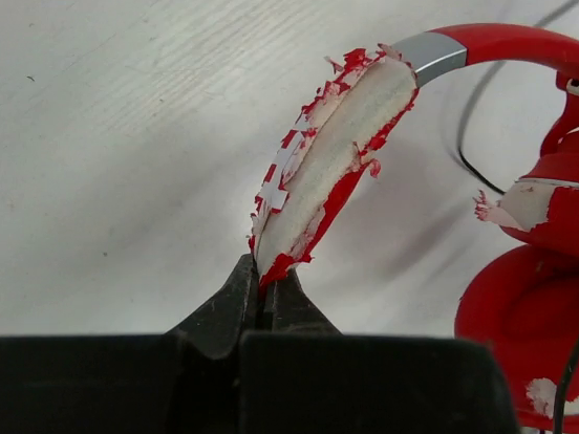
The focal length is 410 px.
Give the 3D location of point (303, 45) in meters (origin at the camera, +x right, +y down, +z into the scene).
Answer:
(0.008, -0.099, 0.239)

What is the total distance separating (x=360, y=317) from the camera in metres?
0.287

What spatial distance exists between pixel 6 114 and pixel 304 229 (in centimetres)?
18.9

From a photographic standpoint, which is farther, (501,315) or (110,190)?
(110,190)

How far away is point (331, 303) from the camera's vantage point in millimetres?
280

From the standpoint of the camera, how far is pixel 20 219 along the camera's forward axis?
222 mm

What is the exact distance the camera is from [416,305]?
29.7 centimetres

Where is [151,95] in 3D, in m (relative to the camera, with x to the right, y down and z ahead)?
(-0.076, -0.067, 0.225)

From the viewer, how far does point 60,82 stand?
0.698ft

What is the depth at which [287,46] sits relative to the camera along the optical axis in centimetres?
23.7

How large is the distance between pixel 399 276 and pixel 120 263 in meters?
0.183

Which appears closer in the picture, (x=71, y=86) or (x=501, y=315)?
(x=501, y=315)

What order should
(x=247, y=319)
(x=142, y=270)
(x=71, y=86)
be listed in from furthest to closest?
(x=142, y=270) > (x=71, y=86) > (x=247, y=319)

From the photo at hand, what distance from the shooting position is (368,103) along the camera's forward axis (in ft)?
0.340

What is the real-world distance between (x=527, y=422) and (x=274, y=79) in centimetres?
20.4

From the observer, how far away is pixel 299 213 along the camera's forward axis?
110 mm

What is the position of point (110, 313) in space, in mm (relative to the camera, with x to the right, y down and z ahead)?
(-107, 58, 245)

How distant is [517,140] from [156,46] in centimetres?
24.4

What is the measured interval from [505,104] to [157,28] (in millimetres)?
226

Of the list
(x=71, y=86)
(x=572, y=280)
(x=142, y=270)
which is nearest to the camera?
(x=572, y=280)

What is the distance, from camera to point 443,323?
30.6cm

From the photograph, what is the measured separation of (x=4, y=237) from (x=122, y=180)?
70 mm

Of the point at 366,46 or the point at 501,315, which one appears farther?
the point at 366,46
